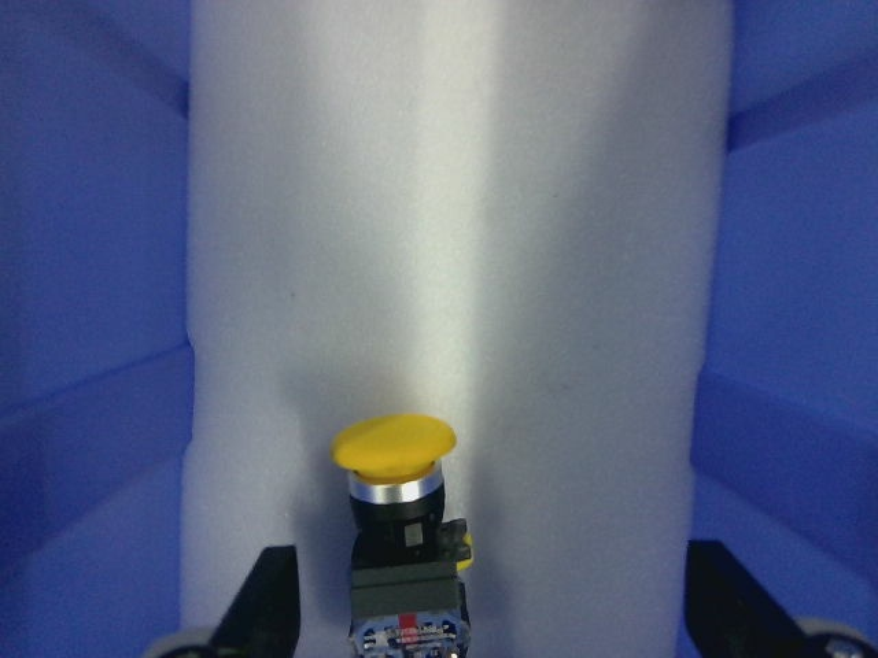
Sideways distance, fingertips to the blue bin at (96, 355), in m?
0.094 m left
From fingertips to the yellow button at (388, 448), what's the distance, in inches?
1.8 in
